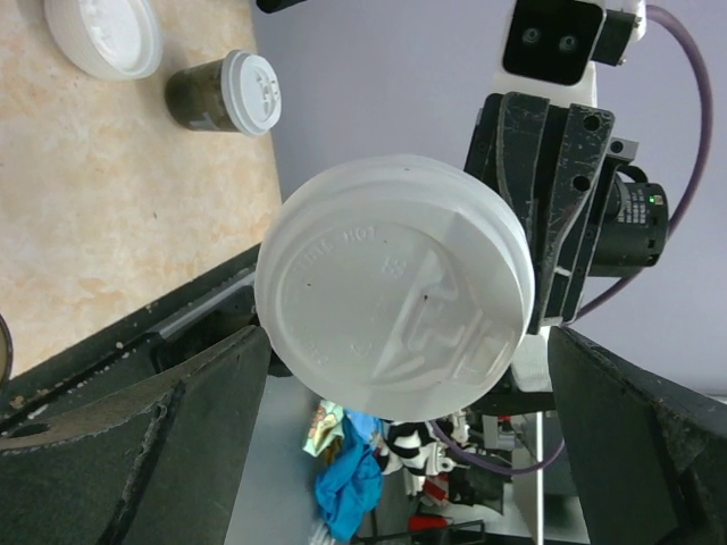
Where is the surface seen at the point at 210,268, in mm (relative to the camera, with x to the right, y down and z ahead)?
(-190, -5, 634)

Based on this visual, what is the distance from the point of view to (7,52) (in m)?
0.40

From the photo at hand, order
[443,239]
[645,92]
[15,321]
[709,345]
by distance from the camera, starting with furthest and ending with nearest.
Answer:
[709,345] > [645,92] > [15,321] > [443,239]

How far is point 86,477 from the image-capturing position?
69 mm

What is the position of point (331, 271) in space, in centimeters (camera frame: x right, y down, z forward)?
(-0.9, 0.0, 14.1)

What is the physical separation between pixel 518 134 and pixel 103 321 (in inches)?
16.64

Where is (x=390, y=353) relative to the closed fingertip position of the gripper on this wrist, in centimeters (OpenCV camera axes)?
(-0.4, 0.6, 0.5)

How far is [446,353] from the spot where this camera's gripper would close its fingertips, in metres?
0.01

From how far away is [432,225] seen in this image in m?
0.13

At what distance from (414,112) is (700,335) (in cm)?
57.6

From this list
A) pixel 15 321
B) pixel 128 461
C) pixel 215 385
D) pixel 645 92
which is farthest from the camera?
pixel 645 92

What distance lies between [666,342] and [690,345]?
36mm

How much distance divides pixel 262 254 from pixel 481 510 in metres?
4.50

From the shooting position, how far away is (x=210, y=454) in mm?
109

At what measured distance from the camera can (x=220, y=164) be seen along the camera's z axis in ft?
2.15

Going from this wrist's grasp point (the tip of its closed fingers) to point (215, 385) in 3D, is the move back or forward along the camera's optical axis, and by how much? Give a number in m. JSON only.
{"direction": "back", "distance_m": 0.037}

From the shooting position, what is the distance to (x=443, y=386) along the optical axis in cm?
15.6

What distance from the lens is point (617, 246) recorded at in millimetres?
280

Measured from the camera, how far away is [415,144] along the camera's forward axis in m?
0.79

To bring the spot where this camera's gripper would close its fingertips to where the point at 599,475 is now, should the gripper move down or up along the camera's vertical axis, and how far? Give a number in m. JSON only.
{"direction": "down", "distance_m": 0.026}

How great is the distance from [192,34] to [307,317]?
0.57m

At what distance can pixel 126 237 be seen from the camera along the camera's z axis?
506 mm

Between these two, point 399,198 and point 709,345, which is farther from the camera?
point 709,345

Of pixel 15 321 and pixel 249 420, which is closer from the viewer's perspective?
pixel 249 420

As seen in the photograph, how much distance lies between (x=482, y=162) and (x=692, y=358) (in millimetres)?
720

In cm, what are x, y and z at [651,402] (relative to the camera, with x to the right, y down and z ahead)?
(5.1, 2.3, 8.2)

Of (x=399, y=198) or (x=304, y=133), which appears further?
(x=304, y=133)
